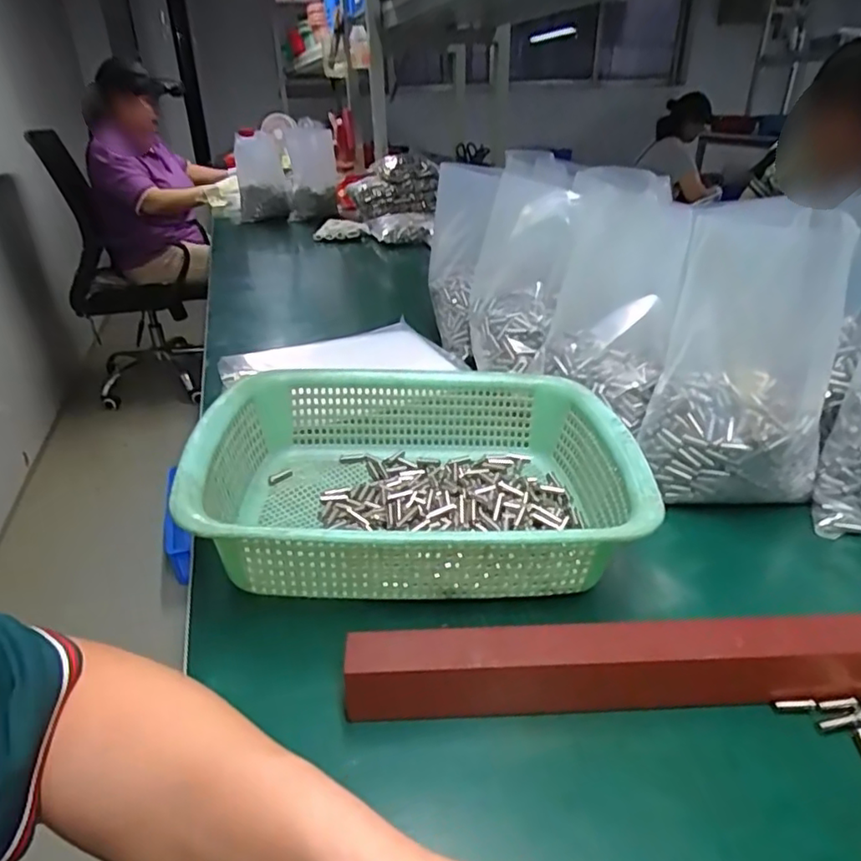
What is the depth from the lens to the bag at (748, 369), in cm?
45.9
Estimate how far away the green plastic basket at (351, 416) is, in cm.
43.6
